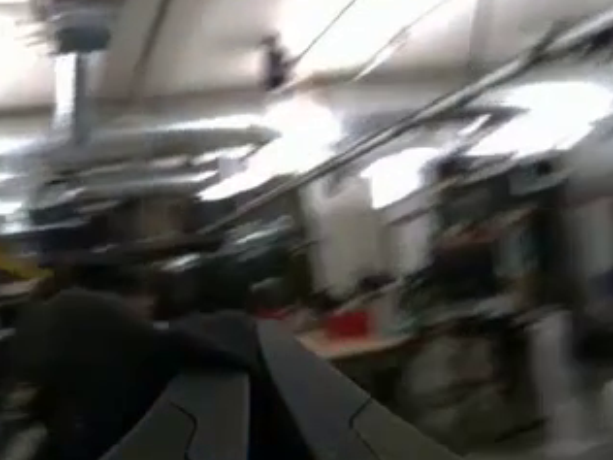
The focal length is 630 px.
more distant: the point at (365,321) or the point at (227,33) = The point at (365,321)
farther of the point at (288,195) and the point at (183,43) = The point at (288,195)
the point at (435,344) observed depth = 4.75 meters
